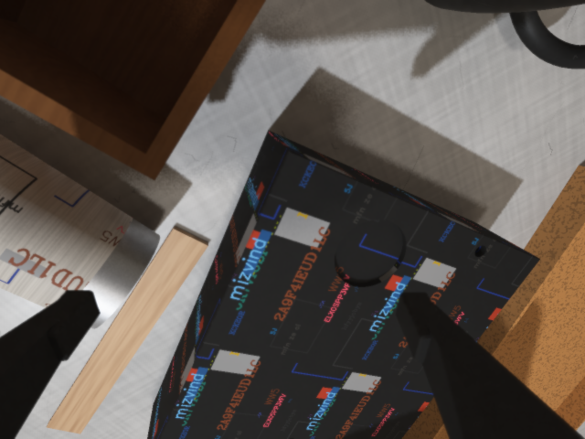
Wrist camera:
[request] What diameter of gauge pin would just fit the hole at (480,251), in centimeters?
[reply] 0.7 centimetres
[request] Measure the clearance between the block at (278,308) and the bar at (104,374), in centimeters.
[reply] 0.7 centimetres
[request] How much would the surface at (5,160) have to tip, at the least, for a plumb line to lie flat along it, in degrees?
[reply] 17 deg
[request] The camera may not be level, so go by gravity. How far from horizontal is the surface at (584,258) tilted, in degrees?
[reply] 0 deg
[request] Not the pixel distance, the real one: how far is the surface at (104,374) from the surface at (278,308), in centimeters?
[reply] 13.4 centimetres
